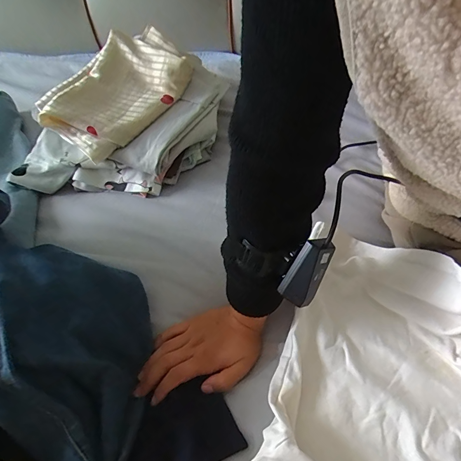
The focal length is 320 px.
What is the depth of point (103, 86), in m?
0.52
